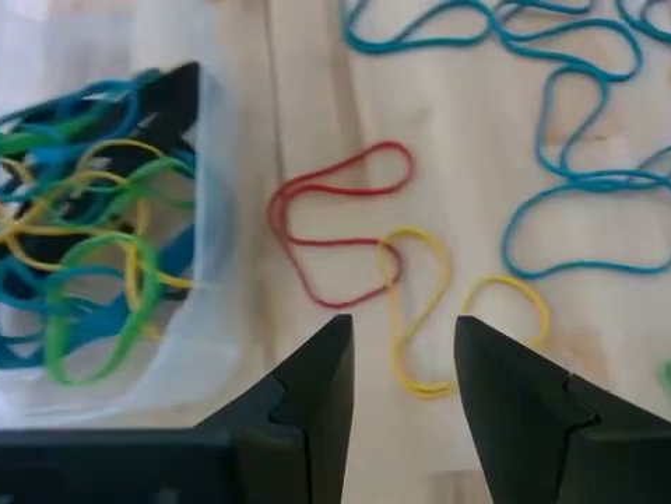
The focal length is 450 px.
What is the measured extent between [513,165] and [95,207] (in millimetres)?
198

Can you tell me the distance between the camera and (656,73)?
0.226 m

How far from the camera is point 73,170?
217 millimetres

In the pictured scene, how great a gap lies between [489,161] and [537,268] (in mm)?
59

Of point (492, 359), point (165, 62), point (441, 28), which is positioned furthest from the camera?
point (165, 62)

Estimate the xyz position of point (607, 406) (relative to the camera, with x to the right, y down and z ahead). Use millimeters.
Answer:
(38, 22, 61)

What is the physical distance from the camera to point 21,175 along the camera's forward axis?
22.1 centimetres

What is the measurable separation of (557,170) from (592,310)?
0.069m

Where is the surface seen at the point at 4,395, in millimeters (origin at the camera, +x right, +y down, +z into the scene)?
(-156, 68, 221)

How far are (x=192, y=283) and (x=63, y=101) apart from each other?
130 mm

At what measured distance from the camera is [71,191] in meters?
0.210

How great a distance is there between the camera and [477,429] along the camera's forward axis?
3.48 inches

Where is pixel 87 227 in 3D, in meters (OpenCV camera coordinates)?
(-0.110, -0.011, 0.208)

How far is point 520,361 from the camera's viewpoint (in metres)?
0.078

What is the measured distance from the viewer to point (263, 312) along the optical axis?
0.708ft

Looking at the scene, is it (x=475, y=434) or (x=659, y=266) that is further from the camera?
(x=659, y=266)

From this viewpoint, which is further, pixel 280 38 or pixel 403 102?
pixel 280 38

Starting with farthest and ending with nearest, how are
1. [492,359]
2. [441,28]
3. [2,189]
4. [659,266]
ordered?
[441,28], [2,189], [659,266], [492,359]

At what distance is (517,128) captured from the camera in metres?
0.228

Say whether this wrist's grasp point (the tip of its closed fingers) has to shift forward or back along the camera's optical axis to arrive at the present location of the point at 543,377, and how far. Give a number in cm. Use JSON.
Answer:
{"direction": "back", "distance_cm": 3.7}

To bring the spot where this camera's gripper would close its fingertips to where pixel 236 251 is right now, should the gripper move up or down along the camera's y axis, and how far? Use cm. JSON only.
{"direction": "up", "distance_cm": 2.0}

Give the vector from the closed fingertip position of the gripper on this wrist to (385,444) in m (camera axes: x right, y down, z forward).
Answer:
(0.004, 0.061, 0.079)

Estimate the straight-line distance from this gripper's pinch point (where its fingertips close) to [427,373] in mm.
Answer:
95

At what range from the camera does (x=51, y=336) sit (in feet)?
0.634

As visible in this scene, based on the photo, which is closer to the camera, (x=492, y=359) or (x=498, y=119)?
(x=492, y=359)

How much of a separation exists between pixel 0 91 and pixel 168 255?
0.186 m

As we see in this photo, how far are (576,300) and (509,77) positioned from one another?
0.125 m
